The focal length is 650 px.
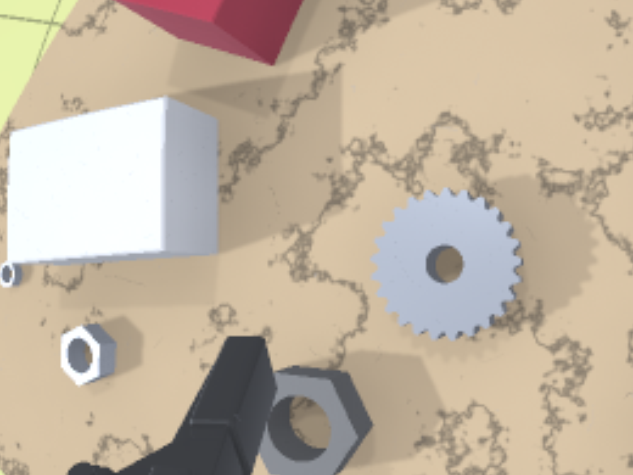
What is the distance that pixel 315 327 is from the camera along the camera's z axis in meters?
0.204

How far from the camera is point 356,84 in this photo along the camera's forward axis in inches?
8.05

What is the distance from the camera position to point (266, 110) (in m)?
0.215

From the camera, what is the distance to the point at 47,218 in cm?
20.4

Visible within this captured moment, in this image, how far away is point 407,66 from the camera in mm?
199

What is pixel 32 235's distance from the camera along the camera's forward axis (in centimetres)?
20.6

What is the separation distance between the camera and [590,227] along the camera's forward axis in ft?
0.577

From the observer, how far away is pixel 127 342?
230 mm
